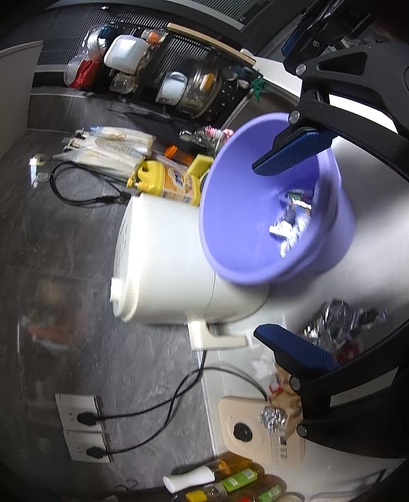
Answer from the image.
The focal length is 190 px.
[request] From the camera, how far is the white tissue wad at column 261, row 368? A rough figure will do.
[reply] 30 cm
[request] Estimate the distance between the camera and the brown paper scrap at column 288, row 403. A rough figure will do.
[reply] 20 cm
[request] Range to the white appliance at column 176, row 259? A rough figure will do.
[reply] 25 cm
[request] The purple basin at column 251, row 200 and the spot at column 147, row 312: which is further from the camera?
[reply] The purple basin at column 251, row 200
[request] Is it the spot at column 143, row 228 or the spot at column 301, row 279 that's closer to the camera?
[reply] The spot at column 143, row 228
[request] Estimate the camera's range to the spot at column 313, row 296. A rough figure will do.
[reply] 27 cm
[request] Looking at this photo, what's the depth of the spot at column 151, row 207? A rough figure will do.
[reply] 27 cm
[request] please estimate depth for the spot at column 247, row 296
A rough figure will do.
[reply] 31 cm
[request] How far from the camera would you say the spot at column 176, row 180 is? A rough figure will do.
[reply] 58 cm
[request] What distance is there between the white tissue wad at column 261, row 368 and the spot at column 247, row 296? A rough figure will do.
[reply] 15 cm
